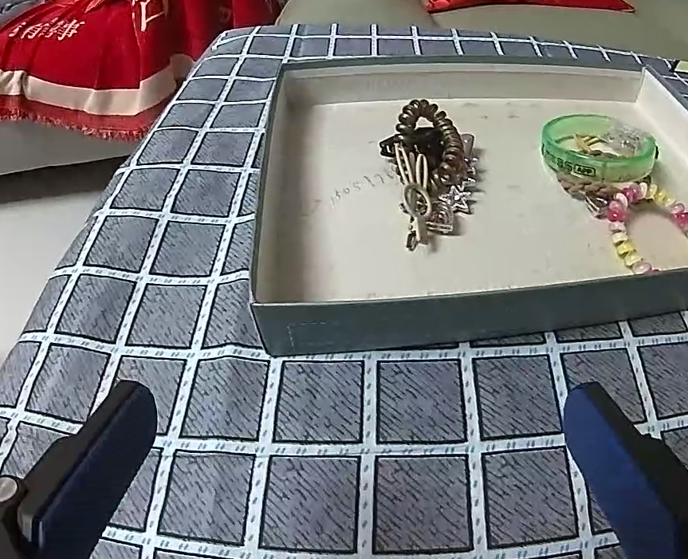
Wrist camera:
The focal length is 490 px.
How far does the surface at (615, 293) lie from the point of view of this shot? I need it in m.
The depth is 0.181 m.
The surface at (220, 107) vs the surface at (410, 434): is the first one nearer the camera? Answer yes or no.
no
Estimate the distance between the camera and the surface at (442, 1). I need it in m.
The surface at (442, 1) sits about 0.779 m away.
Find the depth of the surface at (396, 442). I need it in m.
The depth is 0.176 m.
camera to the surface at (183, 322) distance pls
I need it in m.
Roughly 0.221 m from the viewpoint.
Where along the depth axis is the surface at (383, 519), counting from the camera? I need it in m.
0.157 m, roughly.
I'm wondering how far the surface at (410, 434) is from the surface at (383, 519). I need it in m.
About 0.035 m.
